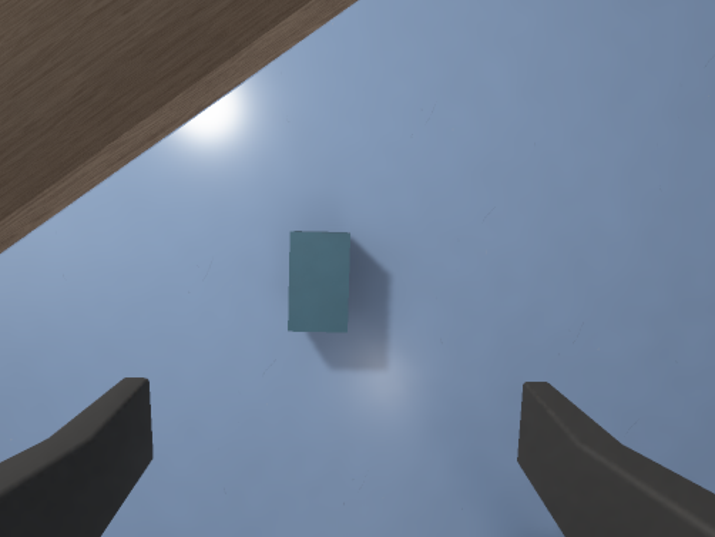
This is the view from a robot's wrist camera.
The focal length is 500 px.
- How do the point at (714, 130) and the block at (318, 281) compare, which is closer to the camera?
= block at (318, 281)
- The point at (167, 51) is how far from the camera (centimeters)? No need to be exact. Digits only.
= 100
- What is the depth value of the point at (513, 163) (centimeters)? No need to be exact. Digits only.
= 48
